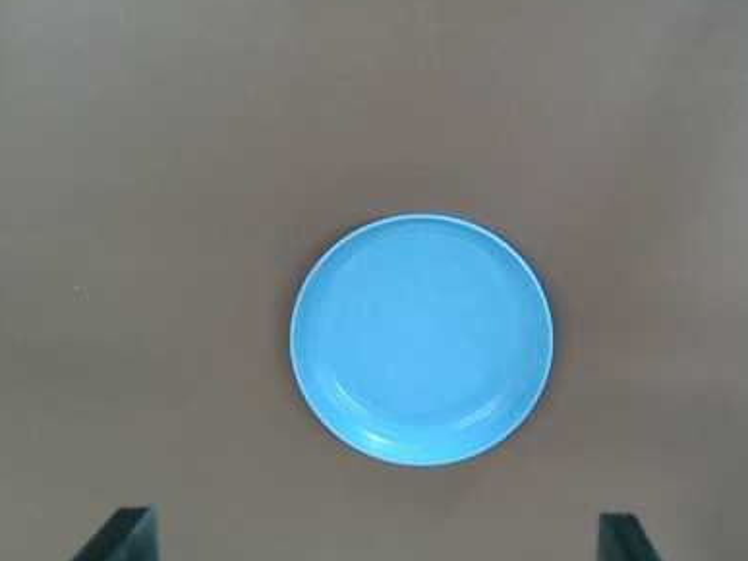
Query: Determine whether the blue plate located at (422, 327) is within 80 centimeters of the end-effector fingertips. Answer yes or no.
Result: Yes
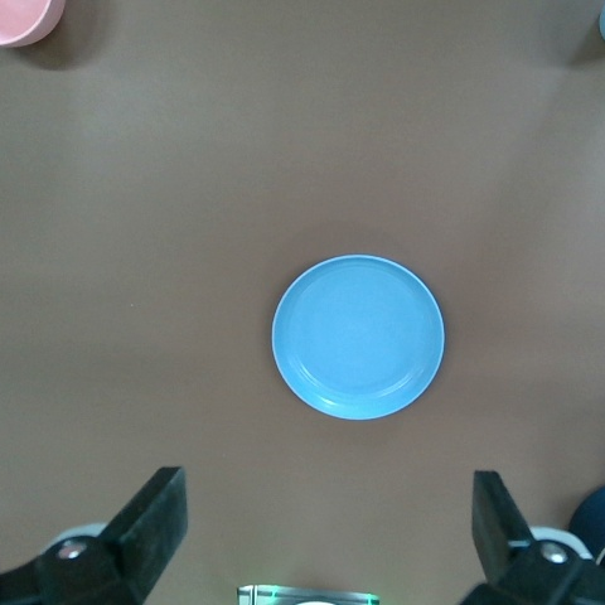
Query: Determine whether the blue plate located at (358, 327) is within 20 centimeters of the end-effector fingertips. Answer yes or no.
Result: No
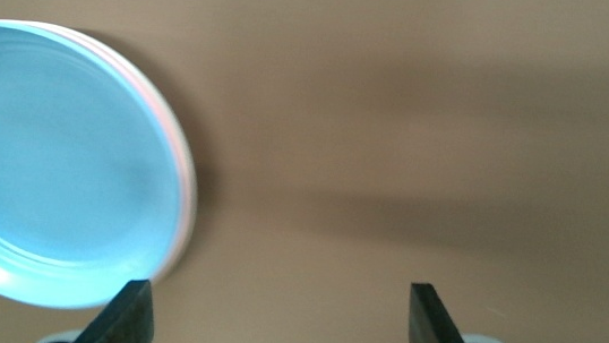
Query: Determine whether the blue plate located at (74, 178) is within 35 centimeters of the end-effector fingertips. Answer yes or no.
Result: Yes
